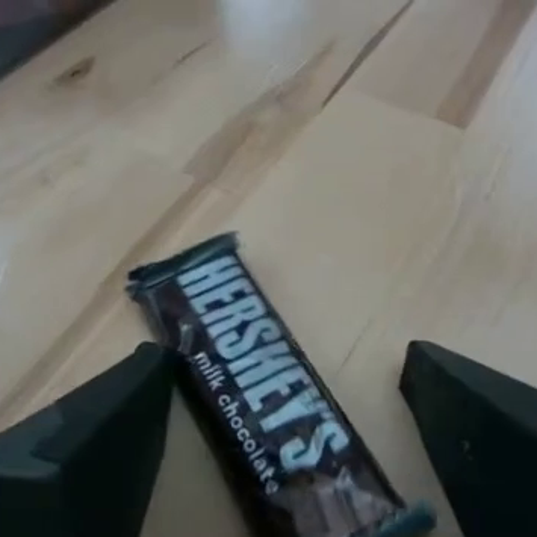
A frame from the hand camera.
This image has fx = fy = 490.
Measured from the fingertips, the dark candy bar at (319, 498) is 34 mm away.
